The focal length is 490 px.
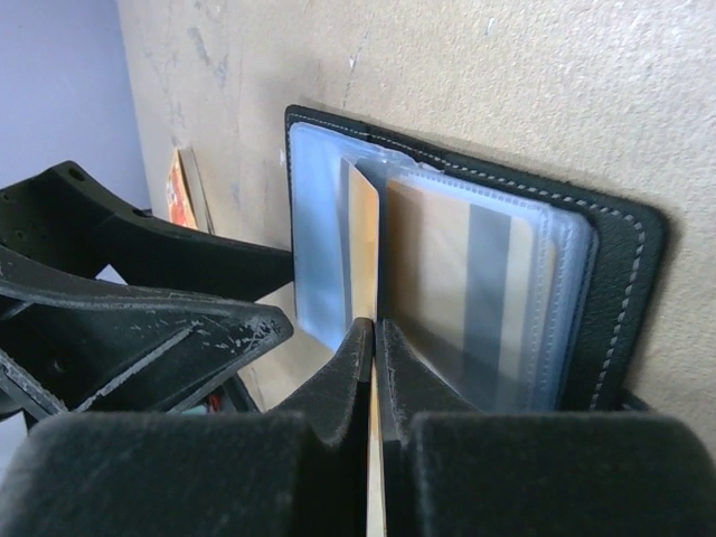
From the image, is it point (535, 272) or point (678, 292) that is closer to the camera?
point (678, 292)

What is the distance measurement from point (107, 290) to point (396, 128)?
11.2 centimetres

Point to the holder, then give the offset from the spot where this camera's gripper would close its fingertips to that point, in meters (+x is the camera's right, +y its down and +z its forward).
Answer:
(629, 263), offset (0.048, -0.019, -0.057)

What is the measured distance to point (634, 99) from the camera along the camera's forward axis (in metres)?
0.088

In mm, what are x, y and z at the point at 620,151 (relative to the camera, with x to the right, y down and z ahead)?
(51, -23, 93)

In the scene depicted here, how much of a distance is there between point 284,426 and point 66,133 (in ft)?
2.160

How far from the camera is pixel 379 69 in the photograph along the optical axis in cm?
15.3

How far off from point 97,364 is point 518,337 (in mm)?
148

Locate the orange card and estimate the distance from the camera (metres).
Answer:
(364, 239), 0.164 metres

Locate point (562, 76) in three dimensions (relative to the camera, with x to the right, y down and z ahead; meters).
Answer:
(0.043, -0.040, 0.100)

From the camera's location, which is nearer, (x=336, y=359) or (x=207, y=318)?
(x=336, y=359)

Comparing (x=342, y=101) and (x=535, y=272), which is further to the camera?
(x=342, y=101)

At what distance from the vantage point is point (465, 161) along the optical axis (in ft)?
0.416

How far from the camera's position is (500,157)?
0.119 meters

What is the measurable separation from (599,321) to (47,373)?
0.173m

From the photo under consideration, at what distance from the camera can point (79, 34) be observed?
537 millimetres

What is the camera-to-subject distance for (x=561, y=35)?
98mm

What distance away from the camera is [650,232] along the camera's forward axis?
0.290ft

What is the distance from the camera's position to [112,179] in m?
0.627
